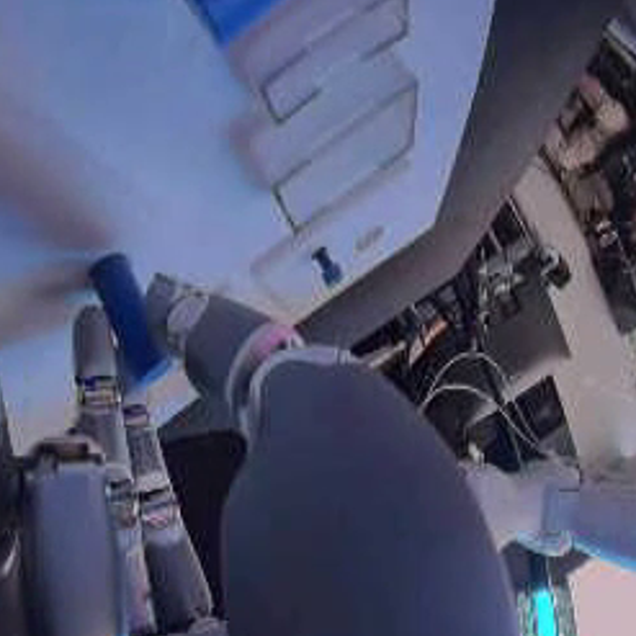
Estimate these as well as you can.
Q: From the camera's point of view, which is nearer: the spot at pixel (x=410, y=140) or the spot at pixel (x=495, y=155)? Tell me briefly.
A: The spot at pixel (x=410, y=140), I think.
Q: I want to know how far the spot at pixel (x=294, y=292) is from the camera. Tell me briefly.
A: Estimated at 0.286 meters.
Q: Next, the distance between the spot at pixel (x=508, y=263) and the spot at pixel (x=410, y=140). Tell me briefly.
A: Around 1.679 meters, point to point.
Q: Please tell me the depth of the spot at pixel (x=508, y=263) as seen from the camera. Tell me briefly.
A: It's roughly 1.595 meters from the lens.
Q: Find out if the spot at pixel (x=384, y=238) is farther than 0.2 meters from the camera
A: yep
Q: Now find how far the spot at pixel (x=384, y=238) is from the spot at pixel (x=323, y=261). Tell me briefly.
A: About 0.094 meters apart.
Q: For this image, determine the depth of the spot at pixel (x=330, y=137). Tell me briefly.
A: The spot at pixel (x=330, y=137) sits about 0.136 meters away.
